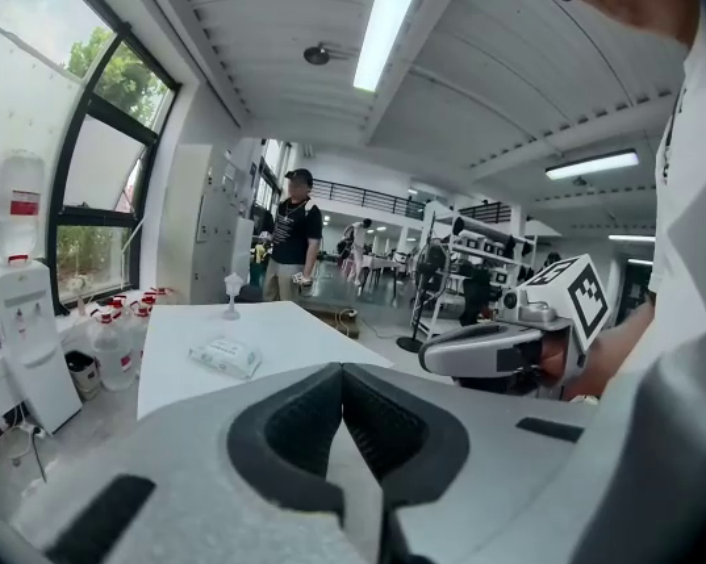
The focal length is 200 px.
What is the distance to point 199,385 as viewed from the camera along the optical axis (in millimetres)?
367

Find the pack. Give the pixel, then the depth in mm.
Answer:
[225,356], 446 mm

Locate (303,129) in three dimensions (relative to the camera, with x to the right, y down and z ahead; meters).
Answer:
(-0.722, -2.270, 2.414)

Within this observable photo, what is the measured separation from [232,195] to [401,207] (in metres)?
3.888

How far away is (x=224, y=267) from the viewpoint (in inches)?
83.62

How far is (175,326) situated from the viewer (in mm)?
550

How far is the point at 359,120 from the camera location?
7.466 feet

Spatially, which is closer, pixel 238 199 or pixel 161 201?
pixel 161 201

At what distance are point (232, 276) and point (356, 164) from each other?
15.097 feet

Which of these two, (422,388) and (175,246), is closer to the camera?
(422,388)

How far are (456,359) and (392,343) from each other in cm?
259.5

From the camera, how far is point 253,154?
10.006 ft

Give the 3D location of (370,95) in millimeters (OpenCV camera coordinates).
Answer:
(233, -2155, 1747)

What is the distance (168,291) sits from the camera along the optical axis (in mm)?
1404

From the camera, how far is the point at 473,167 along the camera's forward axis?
2.820 m

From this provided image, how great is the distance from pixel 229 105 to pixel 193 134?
781mm

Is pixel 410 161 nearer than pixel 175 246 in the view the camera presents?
No

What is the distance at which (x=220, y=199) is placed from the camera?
1.704 metres
